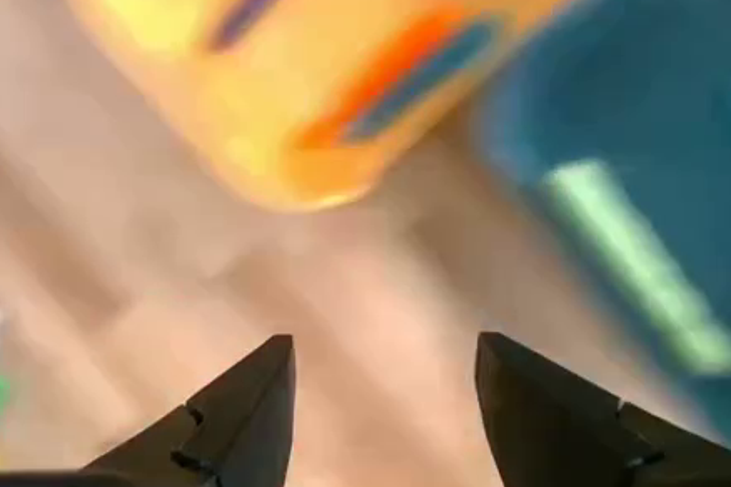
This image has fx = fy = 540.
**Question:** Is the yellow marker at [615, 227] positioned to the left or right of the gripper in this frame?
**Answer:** right

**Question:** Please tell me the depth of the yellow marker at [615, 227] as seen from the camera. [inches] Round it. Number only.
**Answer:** 10

